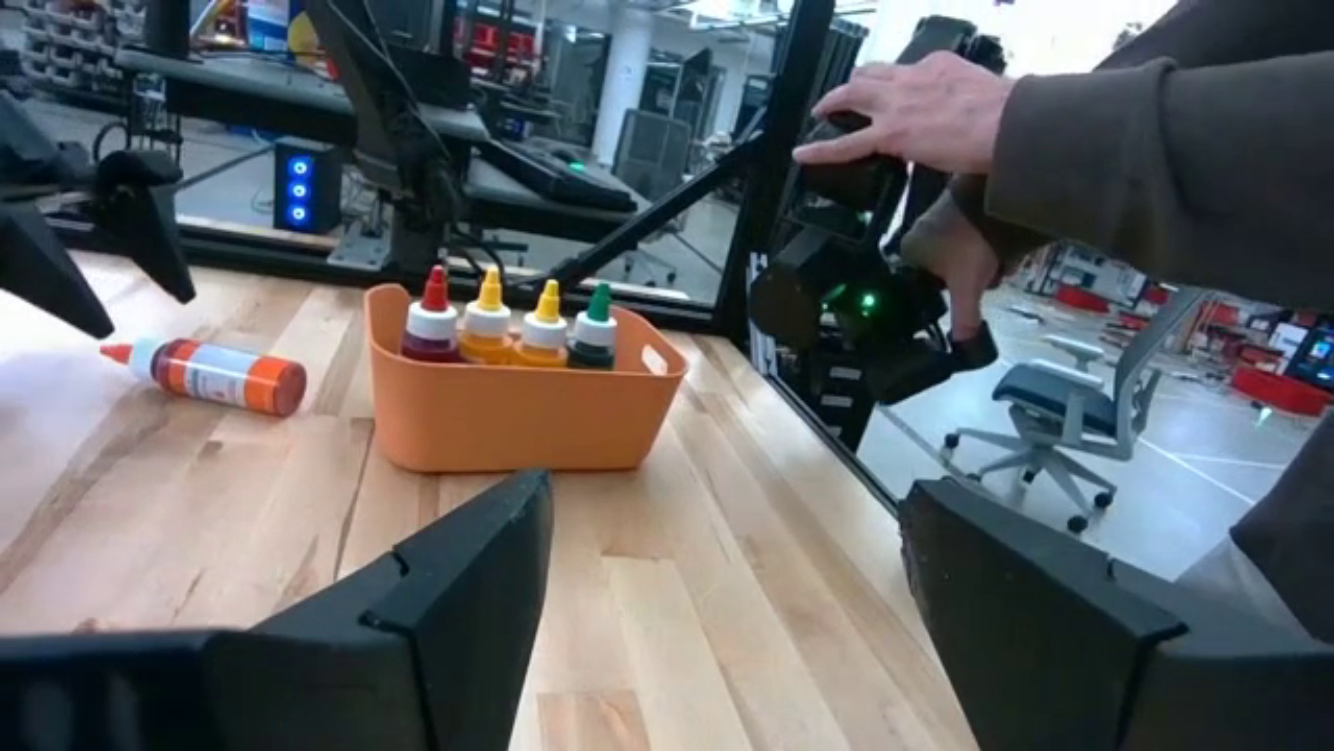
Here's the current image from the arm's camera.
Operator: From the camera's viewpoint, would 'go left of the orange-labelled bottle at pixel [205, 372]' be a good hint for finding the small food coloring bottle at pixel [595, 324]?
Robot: no
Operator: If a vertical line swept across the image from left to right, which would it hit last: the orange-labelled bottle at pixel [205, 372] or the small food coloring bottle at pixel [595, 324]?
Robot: the small food coloring bottle
